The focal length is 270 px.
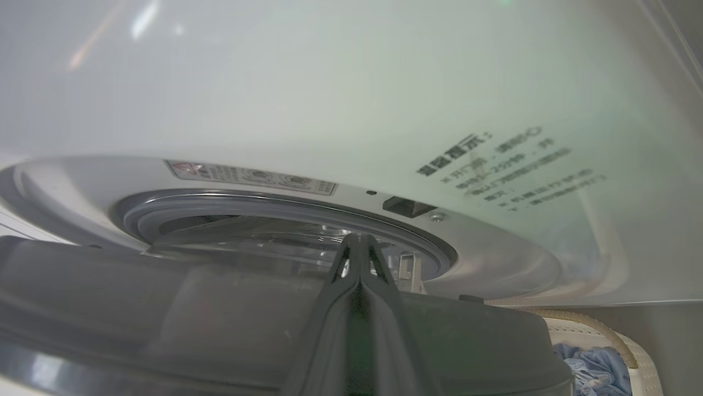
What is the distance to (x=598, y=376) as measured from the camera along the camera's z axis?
345 mm

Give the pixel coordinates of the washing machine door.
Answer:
[137, 300]
